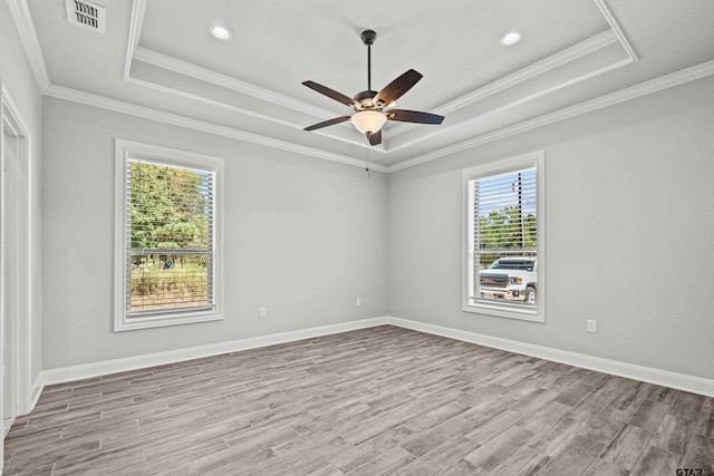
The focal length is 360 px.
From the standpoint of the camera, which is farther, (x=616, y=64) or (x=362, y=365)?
(x=362, y=365)

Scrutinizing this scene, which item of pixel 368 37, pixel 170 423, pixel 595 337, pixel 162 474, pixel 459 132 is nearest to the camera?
pixel 162 474

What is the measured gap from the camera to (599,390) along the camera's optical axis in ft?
10.6

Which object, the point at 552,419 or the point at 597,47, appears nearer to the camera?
the point at 552,419

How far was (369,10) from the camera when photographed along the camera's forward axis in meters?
2.86

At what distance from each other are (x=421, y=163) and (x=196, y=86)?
3.44 metres

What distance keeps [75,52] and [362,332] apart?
4.66m

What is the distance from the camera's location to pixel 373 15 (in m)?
2.91

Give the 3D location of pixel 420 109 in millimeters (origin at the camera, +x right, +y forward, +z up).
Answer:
(820, 4695, 1669)

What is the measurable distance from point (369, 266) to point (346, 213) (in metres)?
1.02

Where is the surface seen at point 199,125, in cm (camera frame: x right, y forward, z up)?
(-190, 436, 136)

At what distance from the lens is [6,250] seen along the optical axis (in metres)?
2.65

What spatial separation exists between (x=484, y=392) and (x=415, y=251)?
9.74ft

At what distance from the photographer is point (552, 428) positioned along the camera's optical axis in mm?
2523

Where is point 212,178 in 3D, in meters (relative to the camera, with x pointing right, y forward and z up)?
(-1.81, 4.52, 0.74)

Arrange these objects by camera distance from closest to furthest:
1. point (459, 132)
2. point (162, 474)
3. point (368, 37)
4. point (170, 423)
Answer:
point (162, 474) → point (170, 423) → point (368, 37) → point (459, 132)

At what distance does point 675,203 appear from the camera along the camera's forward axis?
3.33 m

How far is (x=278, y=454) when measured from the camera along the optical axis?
7.25ft

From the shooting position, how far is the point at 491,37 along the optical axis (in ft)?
10.5

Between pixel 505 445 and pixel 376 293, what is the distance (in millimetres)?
3996

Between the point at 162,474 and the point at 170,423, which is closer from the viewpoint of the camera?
the point at 162,474

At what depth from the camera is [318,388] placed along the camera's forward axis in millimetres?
3295

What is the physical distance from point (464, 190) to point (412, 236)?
1207mm
